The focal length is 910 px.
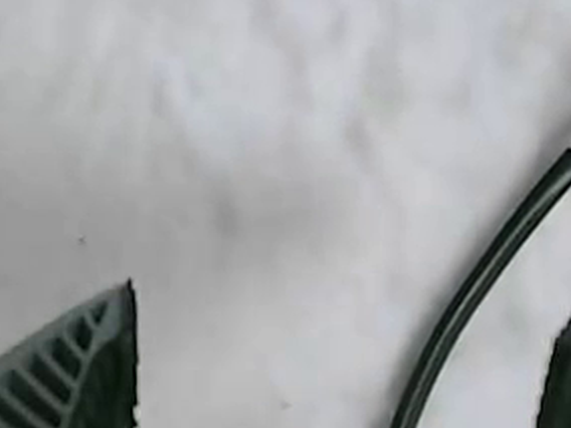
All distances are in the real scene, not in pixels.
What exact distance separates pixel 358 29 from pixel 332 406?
0.235 feet

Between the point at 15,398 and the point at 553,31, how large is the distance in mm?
124

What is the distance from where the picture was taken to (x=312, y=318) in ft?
0.563

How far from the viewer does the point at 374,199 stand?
174mm

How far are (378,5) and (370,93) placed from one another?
1.8cm

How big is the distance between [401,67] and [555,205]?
0.038 meters

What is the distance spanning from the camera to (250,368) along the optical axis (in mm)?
171

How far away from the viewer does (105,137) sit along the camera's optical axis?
0.576 feet

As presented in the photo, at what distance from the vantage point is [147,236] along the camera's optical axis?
174 mm

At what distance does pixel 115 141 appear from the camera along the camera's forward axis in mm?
176

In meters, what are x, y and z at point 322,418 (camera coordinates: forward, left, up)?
(0.170, -0.006, -0.037)

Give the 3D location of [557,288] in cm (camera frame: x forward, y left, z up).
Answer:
(17.2, -4.9, -1.3)

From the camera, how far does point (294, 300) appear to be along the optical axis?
0.172 m

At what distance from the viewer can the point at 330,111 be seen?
6.91 inches

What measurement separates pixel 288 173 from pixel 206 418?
1.89 inches

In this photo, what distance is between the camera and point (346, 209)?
174 millimetres

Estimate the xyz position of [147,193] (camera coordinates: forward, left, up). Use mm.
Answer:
(174, 27, 4)
